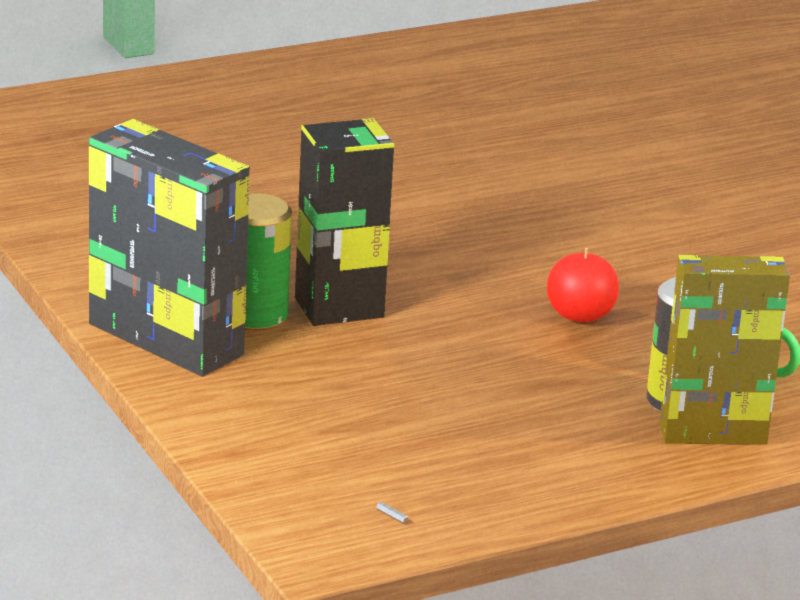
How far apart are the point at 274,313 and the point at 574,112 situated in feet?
2.149

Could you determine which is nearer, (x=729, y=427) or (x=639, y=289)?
(x=729, y=427)

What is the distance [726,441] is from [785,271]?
180 mm

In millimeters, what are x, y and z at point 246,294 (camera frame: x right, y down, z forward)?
(-150, -5, 2673)

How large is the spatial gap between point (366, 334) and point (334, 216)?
127mm

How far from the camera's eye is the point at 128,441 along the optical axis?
13.658 ft

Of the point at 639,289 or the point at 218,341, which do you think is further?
the point at 639,289

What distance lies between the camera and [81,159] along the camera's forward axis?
3.022 m

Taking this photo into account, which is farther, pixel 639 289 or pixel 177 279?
pixel 639 289

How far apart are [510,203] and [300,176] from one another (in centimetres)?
36.2

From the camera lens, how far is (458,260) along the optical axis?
2853mm

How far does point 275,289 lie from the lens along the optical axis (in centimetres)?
267.8

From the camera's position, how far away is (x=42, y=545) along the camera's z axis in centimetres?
389.8

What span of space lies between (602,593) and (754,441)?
1.348 m

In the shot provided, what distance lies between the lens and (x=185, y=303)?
2587 mm

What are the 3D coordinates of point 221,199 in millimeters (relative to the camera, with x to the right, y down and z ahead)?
(-166, -93, 2538)

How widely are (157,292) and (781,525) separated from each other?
1683 mm

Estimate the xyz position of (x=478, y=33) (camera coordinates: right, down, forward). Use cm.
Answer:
(9.8, -33.2, 340.6)

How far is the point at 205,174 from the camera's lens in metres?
2.533

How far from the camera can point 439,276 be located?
2.819m

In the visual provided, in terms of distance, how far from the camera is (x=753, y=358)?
250.7 cm
